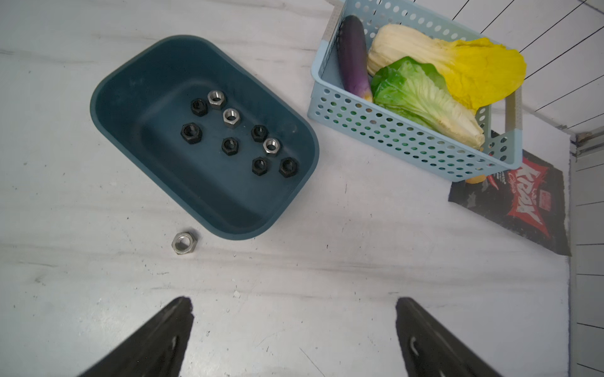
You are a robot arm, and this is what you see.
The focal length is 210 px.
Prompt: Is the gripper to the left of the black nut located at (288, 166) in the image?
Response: no

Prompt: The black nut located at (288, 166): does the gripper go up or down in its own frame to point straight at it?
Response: down

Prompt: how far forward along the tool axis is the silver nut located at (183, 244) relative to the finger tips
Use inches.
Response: 5.6 inches

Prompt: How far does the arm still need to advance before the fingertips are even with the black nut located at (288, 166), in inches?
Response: 8.9 inches

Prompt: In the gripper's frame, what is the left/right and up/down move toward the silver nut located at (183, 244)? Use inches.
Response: left 5.5 inches; down 3.4 inches

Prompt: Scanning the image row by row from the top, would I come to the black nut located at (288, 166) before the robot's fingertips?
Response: yes

